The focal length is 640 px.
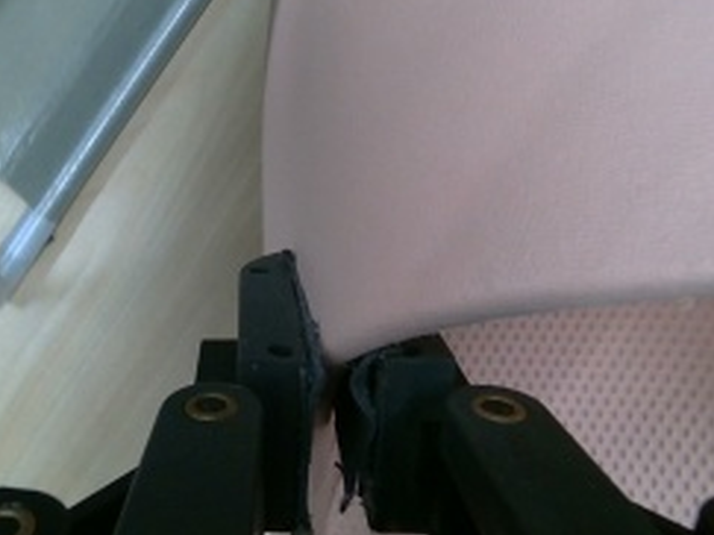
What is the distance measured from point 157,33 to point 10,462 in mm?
158

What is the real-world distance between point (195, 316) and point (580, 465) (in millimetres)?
164

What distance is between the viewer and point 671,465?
0.177m

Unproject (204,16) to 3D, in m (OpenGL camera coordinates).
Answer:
(-0.052, 0.085, -0.212)

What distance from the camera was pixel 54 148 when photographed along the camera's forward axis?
0.206m

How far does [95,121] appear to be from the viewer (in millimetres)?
202

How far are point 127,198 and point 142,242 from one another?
16 millimetres

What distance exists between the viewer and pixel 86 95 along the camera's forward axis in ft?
0.675

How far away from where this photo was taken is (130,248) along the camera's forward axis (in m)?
0.212

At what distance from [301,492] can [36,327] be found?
0.167 meters

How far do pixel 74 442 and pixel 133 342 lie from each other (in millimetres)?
42

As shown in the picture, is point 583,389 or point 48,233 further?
point 48,233

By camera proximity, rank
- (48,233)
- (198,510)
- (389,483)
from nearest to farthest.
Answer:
(198,510) → (389,483) → (48,233)

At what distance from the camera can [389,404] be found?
0.083 m

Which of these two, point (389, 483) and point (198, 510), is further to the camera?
point (389, 483)

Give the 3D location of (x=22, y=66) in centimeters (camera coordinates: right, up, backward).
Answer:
(-11.8, 7.1, -21.0)

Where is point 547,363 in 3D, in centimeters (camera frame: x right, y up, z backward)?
(5.0, -2.6, -18.1)

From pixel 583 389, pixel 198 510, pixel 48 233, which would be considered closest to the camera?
pixel 198 510

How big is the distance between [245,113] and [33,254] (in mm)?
87

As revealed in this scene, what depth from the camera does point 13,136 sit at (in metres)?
0.210

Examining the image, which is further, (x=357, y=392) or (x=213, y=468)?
(x=357, y=392)

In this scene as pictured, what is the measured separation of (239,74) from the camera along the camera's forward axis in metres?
0.213

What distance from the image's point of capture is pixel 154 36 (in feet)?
0.672
